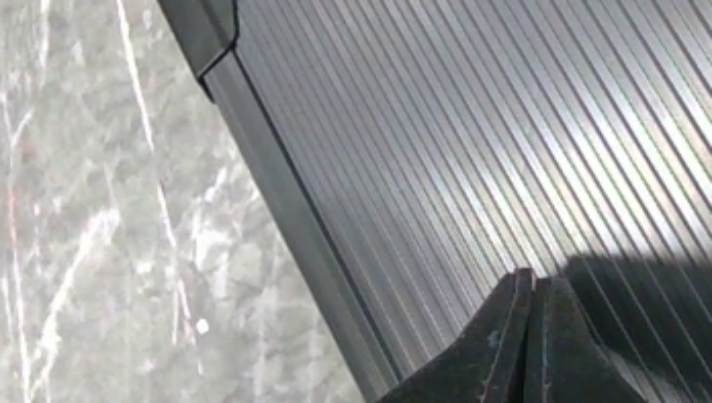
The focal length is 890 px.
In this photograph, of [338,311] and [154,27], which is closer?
[338,311]

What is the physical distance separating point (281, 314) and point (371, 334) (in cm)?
17.9

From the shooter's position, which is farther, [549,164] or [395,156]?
[395,156]

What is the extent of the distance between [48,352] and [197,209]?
0.150m

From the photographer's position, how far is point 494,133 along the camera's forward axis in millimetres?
152

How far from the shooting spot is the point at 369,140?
6.82 inches

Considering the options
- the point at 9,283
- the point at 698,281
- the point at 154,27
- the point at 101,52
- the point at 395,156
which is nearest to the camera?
the point at 698,281

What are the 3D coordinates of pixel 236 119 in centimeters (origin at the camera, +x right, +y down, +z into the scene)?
(-2.4, -1.8, 20.0)

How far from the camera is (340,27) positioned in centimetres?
17.4

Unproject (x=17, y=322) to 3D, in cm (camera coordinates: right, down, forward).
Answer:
(-16.6, 6.1, 50.1)

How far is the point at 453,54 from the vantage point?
15.7 centimetres

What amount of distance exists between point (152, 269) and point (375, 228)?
0.253 m

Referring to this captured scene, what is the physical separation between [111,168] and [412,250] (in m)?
0.278

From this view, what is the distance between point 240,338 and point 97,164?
0.111 m

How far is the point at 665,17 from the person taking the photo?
12.6 centimetres

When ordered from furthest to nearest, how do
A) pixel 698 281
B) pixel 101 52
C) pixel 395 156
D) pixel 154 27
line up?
pixel 101 52 > pixel 154 27 > pixel 395 156 > pixel 698 281

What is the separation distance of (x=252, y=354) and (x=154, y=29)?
0.138 meters

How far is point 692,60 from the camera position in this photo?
12.4 cm

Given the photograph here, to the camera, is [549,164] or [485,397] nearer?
[485,397]

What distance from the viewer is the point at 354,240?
0.592 feet

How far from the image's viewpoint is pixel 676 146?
5.03 inches

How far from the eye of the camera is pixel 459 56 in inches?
6.13

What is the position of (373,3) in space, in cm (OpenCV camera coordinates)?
(0.4, -3.7, 16.8)
